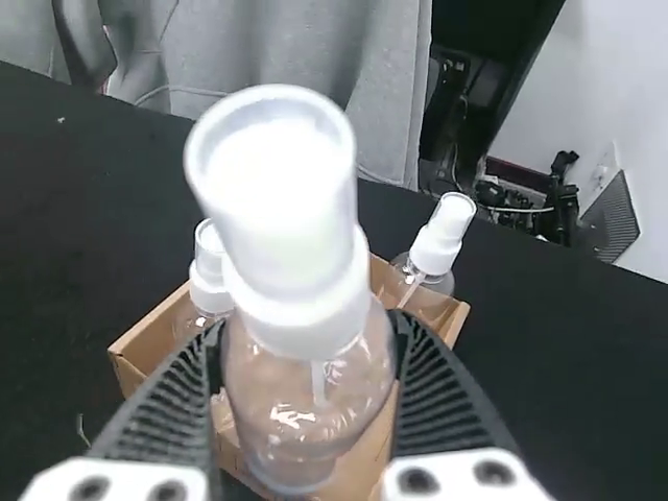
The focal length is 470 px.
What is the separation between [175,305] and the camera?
272 mm

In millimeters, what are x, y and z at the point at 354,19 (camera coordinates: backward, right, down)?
(-561, 31, -266)

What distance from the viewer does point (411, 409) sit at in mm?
92

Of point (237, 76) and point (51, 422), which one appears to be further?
point (237, 76)

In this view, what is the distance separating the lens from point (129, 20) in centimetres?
63.0

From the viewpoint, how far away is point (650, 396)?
32.7 cm

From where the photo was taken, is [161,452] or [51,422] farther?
[51,422]

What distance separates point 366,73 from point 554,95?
3.102 ft

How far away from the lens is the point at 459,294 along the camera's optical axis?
1.191ft

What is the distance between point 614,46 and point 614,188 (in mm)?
352

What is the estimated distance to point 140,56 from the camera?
652 mm

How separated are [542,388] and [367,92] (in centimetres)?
40.3

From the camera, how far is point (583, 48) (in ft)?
3.983

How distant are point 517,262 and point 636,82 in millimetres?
1002

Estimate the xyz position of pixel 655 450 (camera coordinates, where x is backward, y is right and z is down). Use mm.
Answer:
(-300, 209, 131)

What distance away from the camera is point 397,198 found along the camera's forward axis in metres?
0.429

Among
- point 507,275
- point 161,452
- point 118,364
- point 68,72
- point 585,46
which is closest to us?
point 161,452

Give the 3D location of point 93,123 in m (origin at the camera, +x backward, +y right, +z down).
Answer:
(-0.436, -0.214, -0.111)

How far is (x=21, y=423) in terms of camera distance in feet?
0.849

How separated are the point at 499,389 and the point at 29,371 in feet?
0.953

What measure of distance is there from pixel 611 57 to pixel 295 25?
96.9 centimetres

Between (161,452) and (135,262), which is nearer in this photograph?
(161,452)

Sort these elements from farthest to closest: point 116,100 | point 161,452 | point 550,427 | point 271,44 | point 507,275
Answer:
point 271,44, point 116,100, point 507,275, point 550,427, point 161,452
